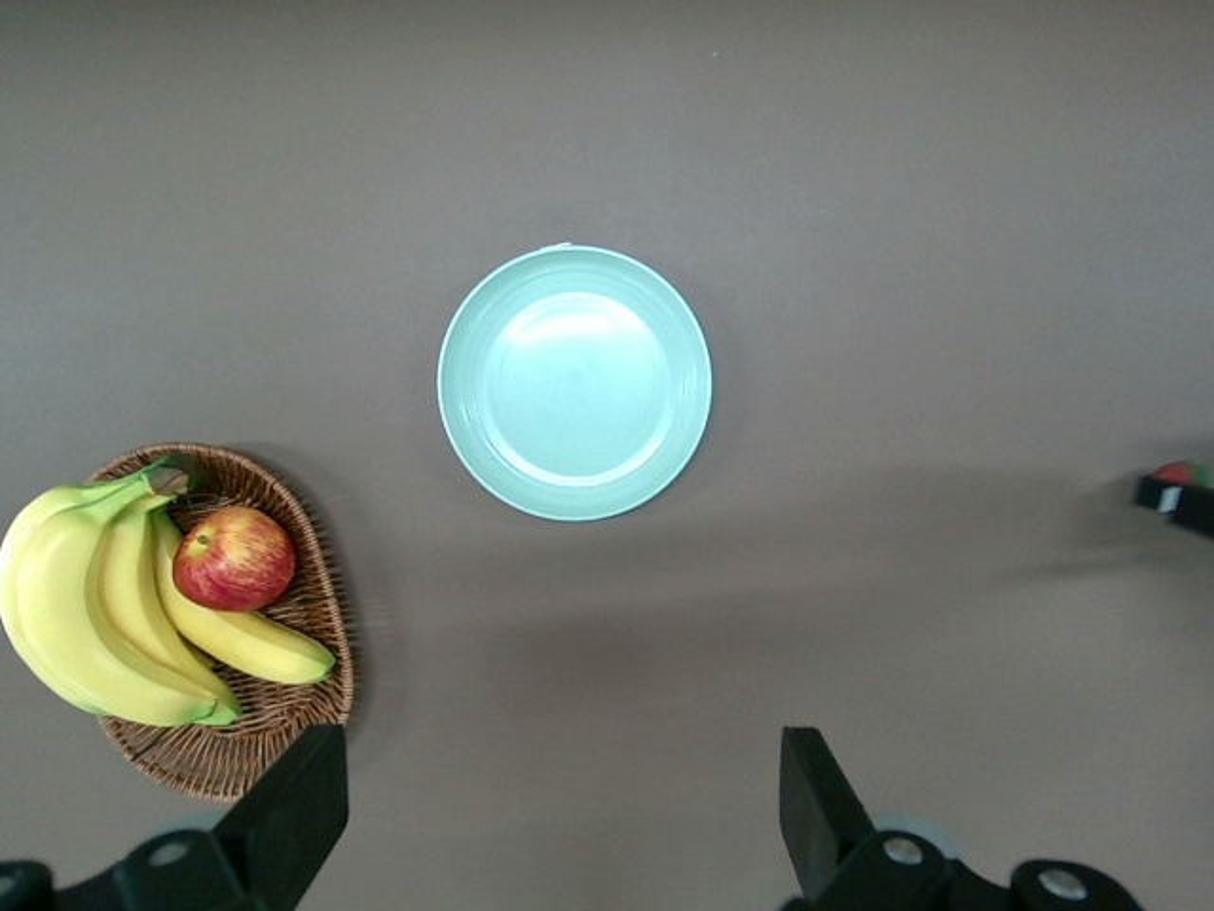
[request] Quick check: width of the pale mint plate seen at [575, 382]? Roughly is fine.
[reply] I'd estimate 199 millimeters.
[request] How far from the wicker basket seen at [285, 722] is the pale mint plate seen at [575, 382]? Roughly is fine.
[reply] My estimate is 354 millimeters.
